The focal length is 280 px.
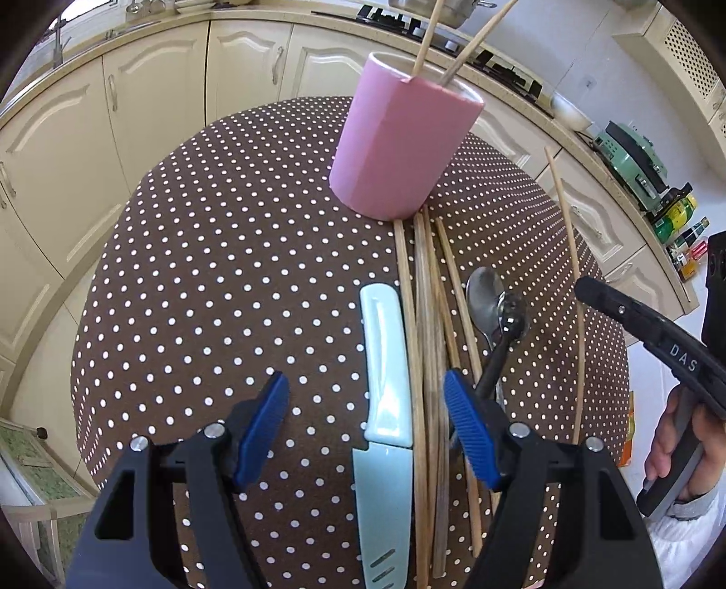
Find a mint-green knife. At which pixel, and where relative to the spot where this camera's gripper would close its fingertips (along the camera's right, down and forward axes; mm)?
(385, 407), offset (10, 16, -4)

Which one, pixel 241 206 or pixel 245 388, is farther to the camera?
pixel 241 206

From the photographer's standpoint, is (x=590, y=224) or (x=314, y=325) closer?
(x=314, y=325)

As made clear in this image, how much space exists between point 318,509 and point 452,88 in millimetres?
259

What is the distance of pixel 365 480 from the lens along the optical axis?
10.8 cm

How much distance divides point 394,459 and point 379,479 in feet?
0.039

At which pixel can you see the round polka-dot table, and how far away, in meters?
(204, 271), 0.133 meters

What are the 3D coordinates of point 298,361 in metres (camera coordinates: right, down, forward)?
(-0.032, 0.029, 0.129)

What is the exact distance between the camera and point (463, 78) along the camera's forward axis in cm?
43.2

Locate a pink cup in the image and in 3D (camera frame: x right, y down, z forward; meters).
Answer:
[400, 148], at (0.021, -0.088, 0.142)

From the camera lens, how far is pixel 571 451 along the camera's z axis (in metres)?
0.061

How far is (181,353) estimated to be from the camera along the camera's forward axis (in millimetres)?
111

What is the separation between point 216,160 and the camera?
0.570 feet

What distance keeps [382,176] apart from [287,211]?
0.065 meters

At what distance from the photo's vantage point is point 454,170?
0.262m

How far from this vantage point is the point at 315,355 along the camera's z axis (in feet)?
0.437

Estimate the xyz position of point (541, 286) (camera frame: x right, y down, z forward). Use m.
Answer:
(0.162, -0.014, 0.219)

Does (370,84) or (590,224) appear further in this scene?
(590,224)

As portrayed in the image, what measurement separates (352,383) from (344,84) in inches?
28.92

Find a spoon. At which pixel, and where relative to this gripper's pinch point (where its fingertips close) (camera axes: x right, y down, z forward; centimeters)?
[483, 293], offset (7.9, -4.0, 4.3)

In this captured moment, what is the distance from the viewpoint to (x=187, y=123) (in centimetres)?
72.8
